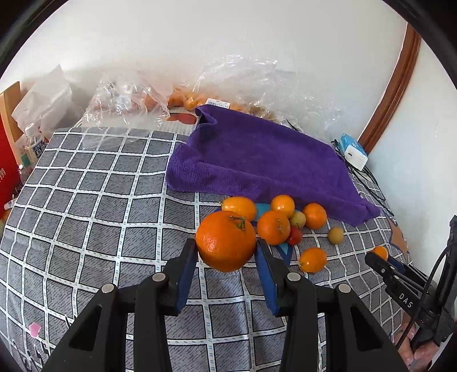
1. Considering the gripper fingers open to 2 cm, is the large orange near (224, 237) narrow enough to fit between them?
No.
2. From the purple towel near (235, 152), is the large orange near (224, 237) down or up in the frame?
down
3. To reach where the large orange near (224, 237) sits, must the purple towel near (235, 152) move closer to the camera or farther from the camera?
closer
